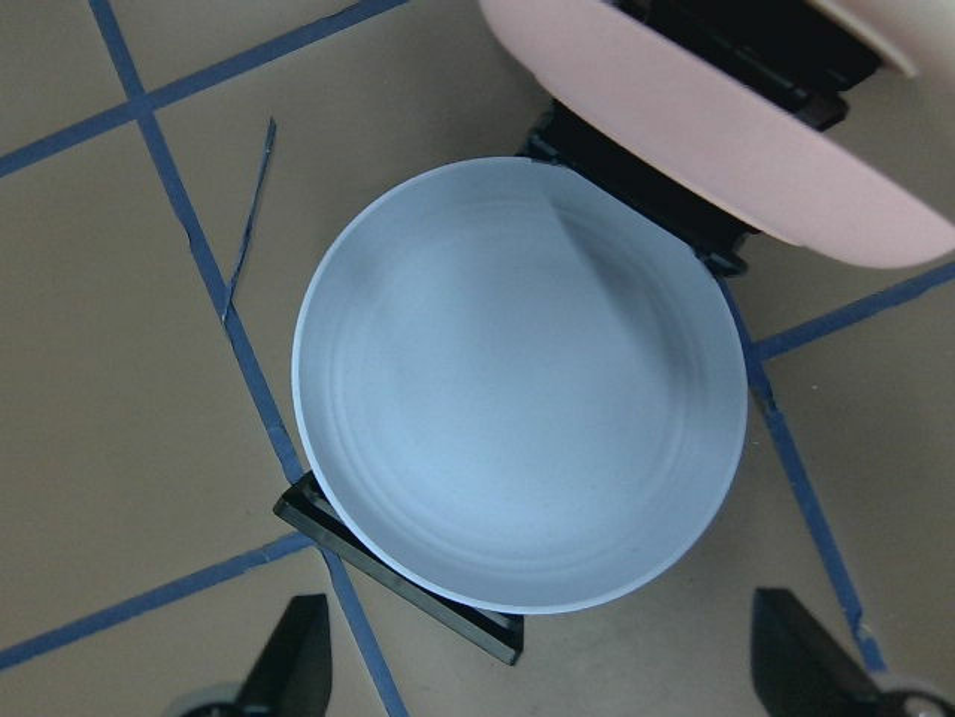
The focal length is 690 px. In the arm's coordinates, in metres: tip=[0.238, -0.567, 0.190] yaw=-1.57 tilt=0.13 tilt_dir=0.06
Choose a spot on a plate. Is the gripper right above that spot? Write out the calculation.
Plate: pixel (518, 377)
Going straight down, the gripper lands at: (513, 484)
Error right in the image: about 0.003 m
Error up in the image: about 0.052 m
Image right, in the arm's axes = (cos(yaw), sin(yaw)) = (cos(-1.57), sin(-1.57)) = (0.001, -1.000)
Image up, in the arm's axes = (-sin(yaw), cos(yaw)) = (1.000, 0.001)
Move = error right * image right + error up * image up = 0.003 * (0.001, -1.000) + 0.052 * (1.000, 0.001) = (0.052, -0.003) m
New position = tip + move = (0.238, -0.567) + (0.052, -0.003) = (0.290, -0.570) m
Length of the move = sqrt(0.052^2 + (-0.003)^2) = 0.052 m
Lined up (within 0.02 m)? 0.052 >= 0.02, so no
